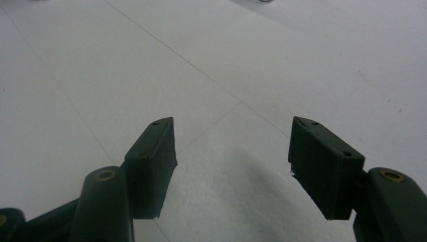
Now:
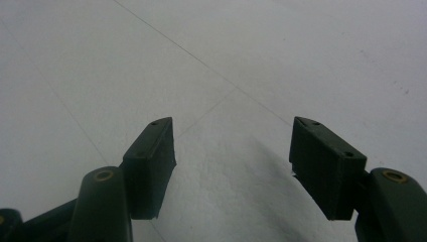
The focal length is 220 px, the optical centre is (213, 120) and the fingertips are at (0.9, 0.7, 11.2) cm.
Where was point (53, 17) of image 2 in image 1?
[70, 31]
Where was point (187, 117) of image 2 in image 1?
[195, 128]
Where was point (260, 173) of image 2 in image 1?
[262, 183]
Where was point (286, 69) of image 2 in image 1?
[287, 85]
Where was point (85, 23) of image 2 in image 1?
[100, 38]
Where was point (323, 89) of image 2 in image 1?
[322, 105]
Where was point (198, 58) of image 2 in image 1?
[206, 74]
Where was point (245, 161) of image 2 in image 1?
[248, 172]
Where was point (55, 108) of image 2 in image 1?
[70, 116]
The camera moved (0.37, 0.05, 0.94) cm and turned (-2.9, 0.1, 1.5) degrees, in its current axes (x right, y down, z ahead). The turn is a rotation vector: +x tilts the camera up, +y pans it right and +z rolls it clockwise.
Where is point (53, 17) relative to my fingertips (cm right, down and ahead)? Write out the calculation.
Same point in image 1: (70, 31)
Lens distortion: small
Corrected for the turn = (70, 31) rotated by (2.9, -0.1, -1.5) degrees = (64, 22)
Shift in x = 64 − 53 = 11 px
Pixels from centre = 64 − 213 = -149 px
Depth = (focal length × move right − pixels from centre × move ahead) / shift = (220 × 0.37 − (-149) × 0.94) / 11 = (81.4 − (-140.06)) / 11 = 221.46 / 11 = 20.1 cm
Right of the camera = (x − centre x) × depth / focal length = (53 − 213) × 20.1 / 220 = -14.6 cm
Down from the camera = (y − centre y) × depth / focal length = (17 − 120) × 20.1 / 220 = -9.4 cm
Offset = (right, down, depth) − fingertips = (-14.6, -9.4, 20.1) − (0.9, 0.7, 11.2) = (-15.5, -10.1, 8.9) cm
If I closed now, would that point be between the fingertips? no
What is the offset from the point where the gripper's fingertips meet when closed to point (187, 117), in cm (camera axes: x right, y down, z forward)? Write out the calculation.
Same point in image 1: (195, 128)
Lens distortion: small
Corrected for the turn = (195, 128) rotated by (2.9, -0.1, -1.5) degrees = (195, 117)
Shift in x = 195 − 187 = 8 px, too small to triangulate
Depth ≈ 14.1 cm
Right of the camera = (x − centre x) × depth / focal length = (187 − 213) × 14.1 / 220 = -1.7 cm
Down from the camera = (y − centre y) × depth / focal length = (117 − 120) × 14.1 / 220 = -0.2 cm
Offset = (right, down, depth) − fingertips = (-1.7, -0.2, 14.1) − (0.9, 0.7, 11.2) = (-2.6, -0.9, 2.9) cm
If I closed now, would that point be between the fingertips? no
